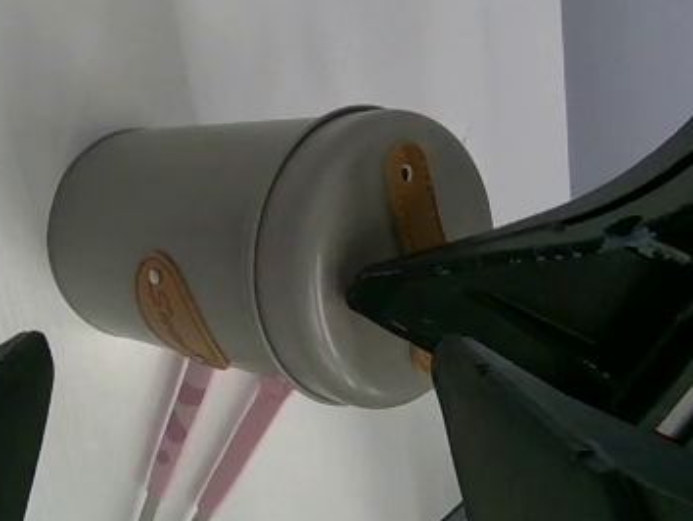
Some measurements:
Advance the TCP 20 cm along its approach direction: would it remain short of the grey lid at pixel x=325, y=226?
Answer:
No
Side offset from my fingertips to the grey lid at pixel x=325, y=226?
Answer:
Right by 2.3 cm
